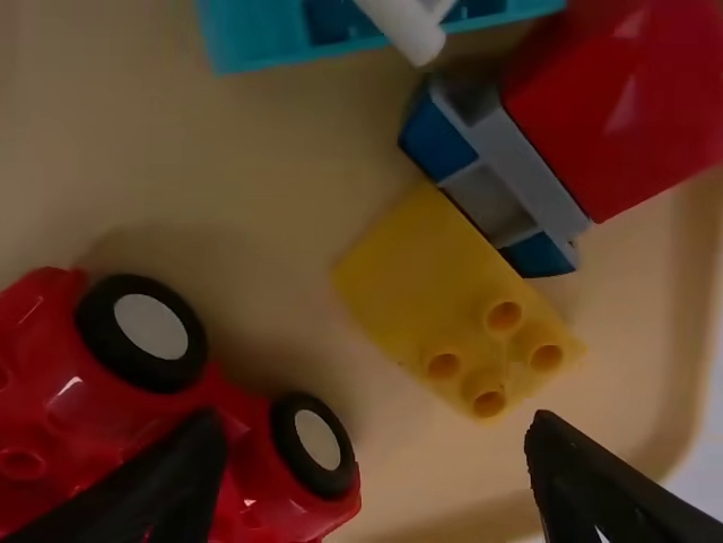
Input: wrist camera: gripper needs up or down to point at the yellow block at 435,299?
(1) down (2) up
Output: 2
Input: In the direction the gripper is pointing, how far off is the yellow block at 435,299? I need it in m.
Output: 0.012m
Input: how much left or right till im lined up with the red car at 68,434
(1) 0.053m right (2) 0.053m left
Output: 2
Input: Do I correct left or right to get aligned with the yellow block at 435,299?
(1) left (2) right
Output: 2
